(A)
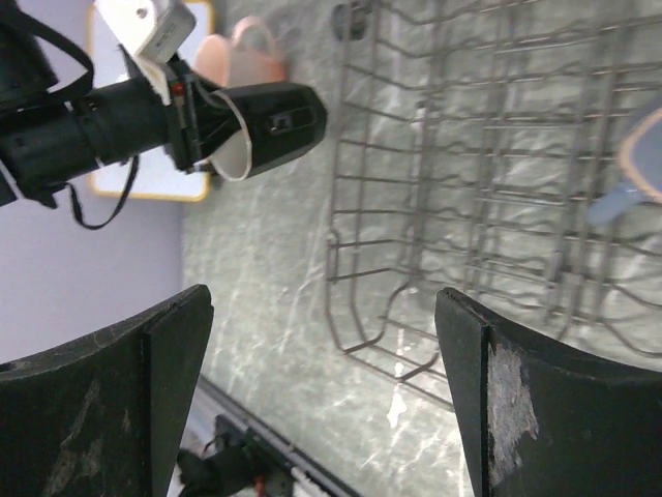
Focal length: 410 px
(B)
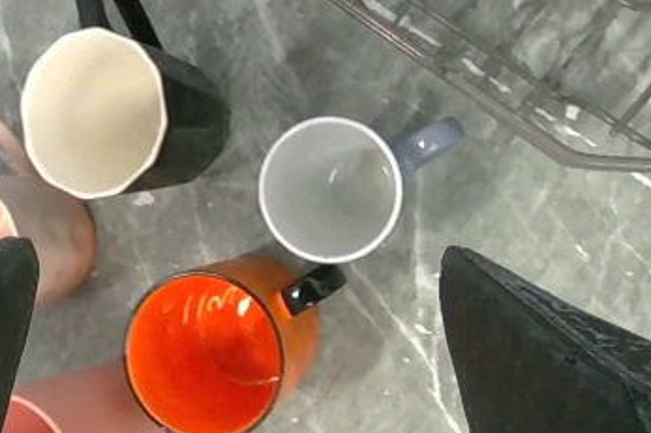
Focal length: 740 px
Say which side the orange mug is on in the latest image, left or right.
left

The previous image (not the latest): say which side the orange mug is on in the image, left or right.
left

